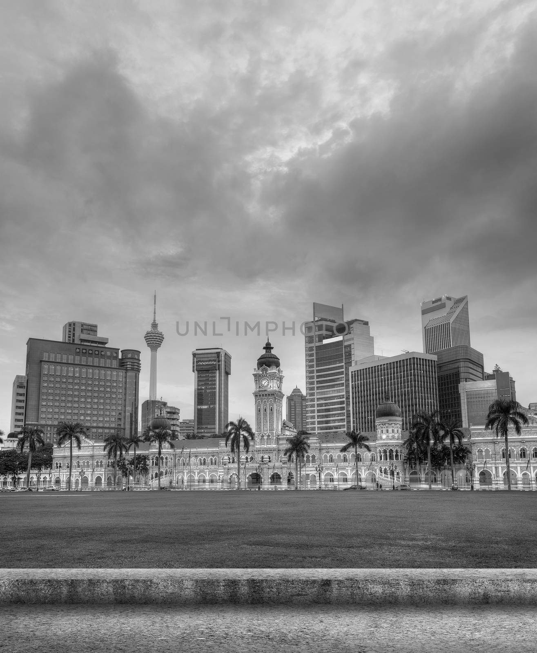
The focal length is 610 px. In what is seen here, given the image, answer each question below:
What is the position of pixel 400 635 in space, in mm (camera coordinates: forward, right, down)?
(8125, 1754, 4107)

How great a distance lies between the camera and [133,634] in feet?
26.7

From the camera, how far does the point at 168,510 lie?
38.6m

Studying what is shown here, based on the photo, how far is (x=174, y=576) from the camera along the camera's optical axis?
9852 millimetres

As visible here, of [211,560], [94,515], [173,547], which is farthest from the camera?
[94,515]

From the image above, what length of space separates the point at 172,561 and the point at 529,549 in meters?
9.93

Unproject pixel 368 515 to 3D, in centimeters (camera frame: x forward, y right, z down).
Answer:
(3186, 524, 987)

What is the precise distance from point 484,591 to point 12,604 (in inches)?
292

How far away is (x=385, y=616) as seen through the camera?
8992 millimetres

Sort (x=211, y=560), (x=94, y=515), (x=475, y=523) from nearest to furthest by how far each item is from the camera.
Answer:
(x=211, y=560), (x=475, y=523), (x=94, y=515)

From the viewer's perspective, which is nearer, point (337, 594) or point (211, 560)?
point (337, 594)

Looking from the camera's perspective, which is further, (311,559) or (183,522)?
(183,522)

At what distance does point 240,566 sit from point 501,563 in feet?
19.7

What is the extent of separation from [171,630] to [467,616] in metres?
4.27

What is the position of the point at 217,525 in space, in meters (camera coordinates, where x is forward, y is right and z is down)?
(25.55, -2.12, 8.30)

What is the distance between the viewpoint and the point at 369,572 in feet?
33.6

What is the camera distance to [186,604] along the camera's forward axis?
9.62 m

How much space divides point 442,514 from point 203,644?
91.8 ft

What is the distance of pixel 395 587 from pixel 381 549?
23.6 ft

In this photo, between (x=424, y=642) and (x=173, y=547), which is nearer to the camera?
(x=424, y=642)

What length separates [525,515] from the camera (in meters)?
32.5

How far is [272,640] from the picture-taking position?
7887 millimetres

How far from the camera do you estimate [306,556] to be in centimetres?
1512
